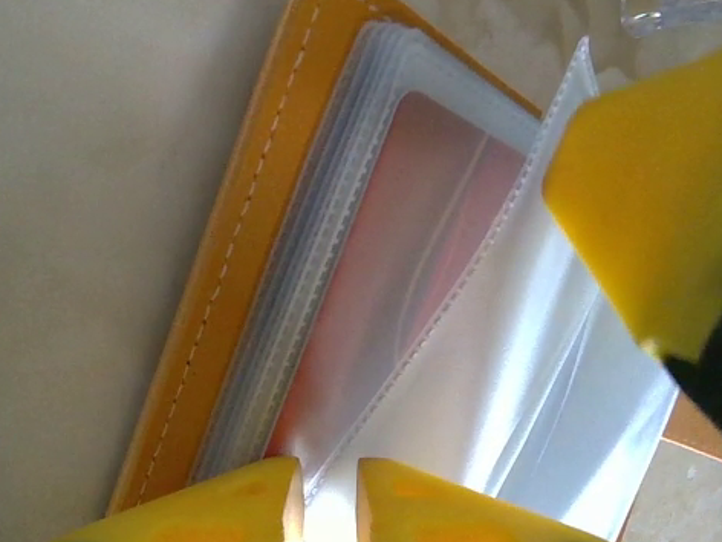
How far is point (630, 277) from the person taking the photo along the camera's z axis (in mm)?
66

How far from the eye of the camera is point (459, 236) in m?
0.109

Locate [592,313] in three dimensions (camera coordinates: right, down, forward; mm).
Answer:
(54, 10, 143)

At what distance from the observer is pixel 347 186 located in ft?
0.277

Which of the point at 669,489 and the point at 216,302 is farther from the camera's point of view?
the point at 669,489

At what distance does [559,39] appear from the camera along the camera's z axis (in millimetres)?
125

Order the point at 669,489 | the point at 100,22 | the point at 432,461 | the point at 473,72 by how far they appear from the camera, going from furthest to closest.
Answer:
the point at 669,489 > the point at 432,461 > the point at 473,72 > the point at 100,22

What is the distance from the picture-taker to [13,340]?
0.072 m

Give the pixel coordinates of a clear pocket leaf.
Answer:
[531, 369]

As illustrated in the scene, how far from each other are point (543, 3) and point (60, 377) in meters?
0.109

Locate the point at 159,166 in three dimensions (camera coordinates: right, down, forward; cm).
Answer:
(-2.7, -1.4, 7.9)

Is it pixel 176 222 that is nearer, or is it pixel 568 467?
pixel 176 222

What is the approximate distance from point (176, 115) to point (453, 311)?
0.201 ft

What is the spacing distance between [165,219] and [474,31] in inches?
2.59

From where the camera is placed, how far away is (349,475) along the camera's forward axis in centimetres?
10.7

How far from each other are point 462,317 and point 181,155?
6.2 cm

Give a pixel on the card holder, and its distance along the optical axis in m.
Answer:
(243, 247), 0.082 m

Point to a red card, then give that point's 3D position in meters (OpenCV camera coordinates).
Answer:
(401, 262), at (0.007, -0.001, 0.100)

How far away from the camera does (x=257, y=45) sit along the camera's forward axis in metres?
0.084

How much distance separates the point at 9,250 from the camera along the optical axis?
0.069 meters
